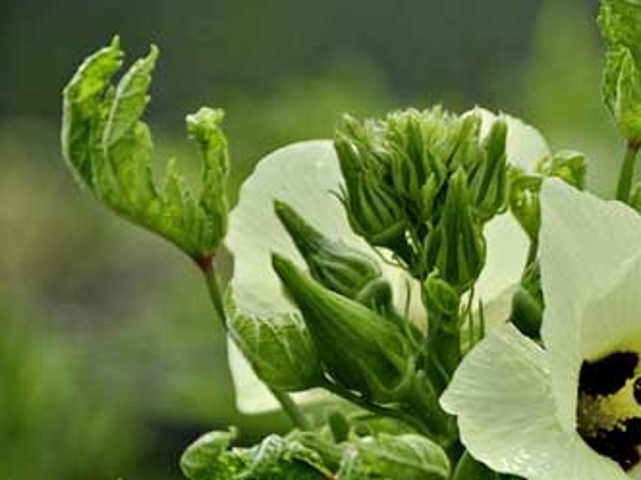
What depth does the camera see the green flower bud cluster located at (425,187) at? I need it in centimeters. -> approx. 49.3cm
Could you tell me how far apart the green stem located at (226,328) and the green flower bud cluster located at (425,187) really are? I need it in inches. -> approx. 1.6in
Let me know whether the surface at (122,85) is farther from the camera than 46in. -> no
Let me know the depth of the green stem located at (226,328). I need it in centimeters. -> approx. 49.8cm
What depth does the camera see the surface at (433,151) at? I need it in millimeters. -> approx. 497mm
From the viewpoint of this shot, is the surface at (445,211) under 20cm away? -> no
